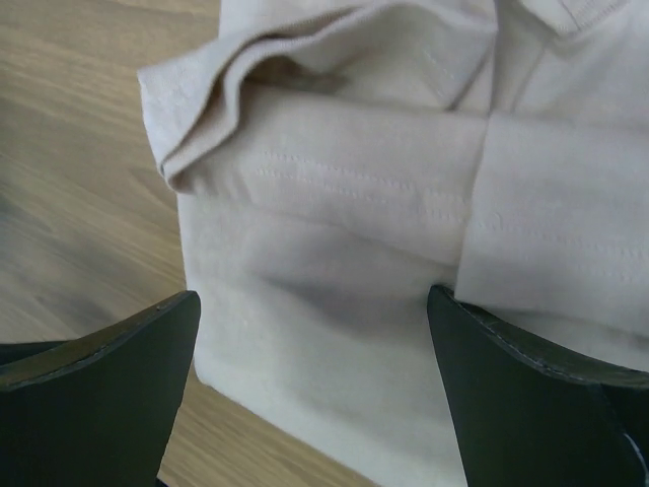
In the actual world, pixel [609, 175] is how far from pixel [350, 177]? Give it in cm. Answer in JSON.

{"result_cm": 7.8}

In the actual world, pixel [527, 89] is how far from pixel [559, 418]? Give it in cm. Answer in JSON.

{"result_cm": 9.5}

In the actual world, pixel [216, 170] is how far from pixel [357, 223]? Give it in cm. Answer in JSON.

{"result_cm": 5.8}

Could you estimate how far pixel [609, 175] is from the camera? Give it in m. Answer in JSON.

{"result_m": 0.115}

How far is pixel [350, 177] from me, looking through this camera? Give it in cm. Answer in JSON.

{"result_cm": 14.1}

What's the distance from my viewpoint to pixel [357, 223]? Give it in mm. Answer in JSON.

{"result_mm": 147}

